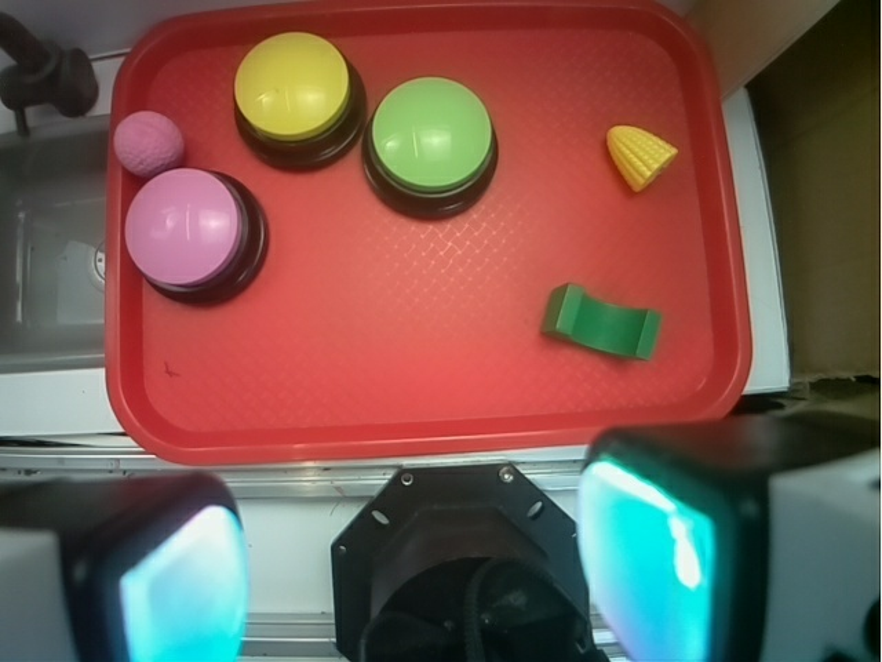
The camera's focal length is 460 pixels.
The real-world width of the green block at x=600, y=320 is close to 0.031 m.
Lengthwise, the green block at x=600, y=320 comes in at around 0.070 m.
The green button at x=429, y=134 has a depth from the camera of 0.269 m.
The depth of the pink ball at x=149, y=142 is 0.271 m.
